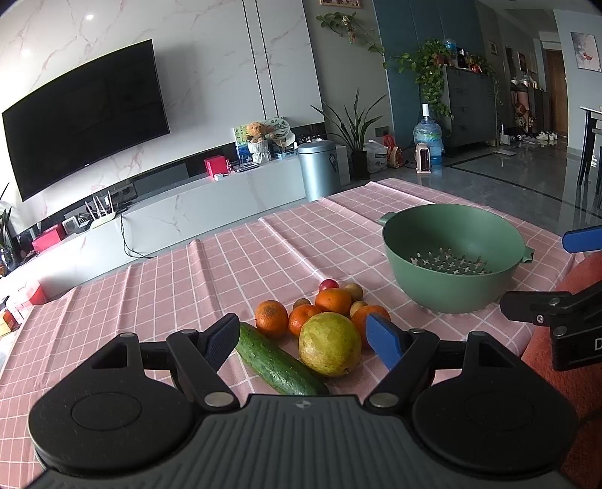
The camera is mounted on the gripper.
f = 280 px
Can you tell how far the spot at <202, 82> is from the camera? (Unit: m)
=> 1.59 meters.
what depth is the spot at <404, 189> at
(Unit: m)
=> 0.71 meters.
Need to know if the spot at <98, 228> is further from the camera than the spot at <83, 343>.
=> Yes.
